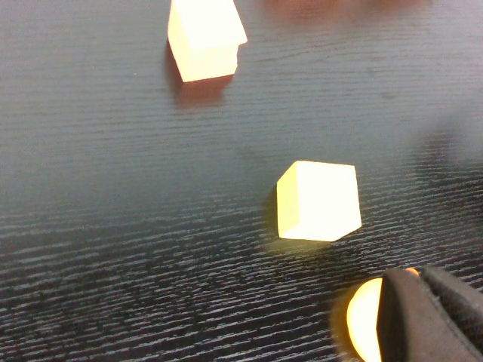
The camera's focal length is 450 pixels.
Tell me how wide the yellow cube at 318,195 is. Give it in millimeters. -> 49 mm
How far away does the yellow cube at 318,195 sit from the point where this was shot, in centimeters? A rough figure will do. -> 25 cm
